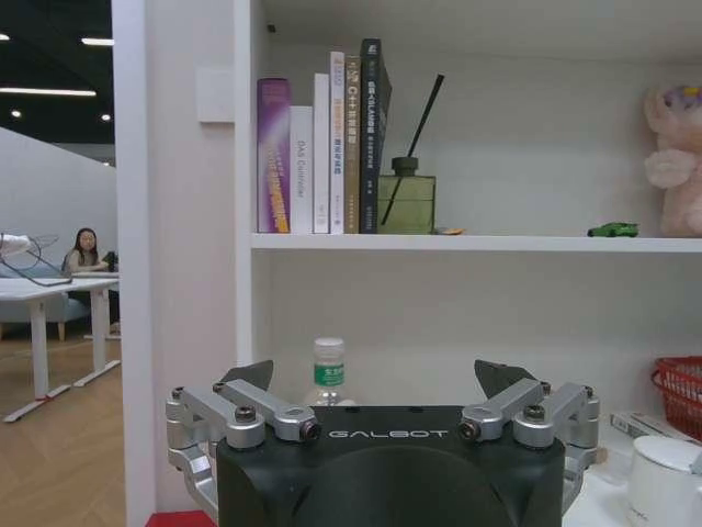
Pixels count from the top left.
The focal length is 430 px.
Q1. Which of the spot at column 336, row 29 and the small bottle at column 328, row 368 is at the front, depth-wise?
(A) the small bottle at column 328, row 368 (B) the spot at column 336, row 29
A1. A

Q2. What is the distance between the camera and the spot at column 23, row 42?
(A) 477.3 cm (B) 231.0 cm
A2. A

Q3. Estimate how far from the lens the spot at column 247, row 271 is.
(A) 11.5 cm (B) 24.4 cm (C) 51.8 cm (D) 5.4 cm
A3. C

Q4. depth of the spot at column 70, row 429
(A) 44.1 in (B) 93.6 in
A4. B

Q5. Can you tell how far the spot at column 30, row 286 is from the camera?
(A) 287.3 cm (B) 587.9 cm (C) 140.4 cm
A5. A

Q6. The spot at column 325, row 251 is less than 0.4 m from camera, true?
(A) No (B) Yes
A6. A

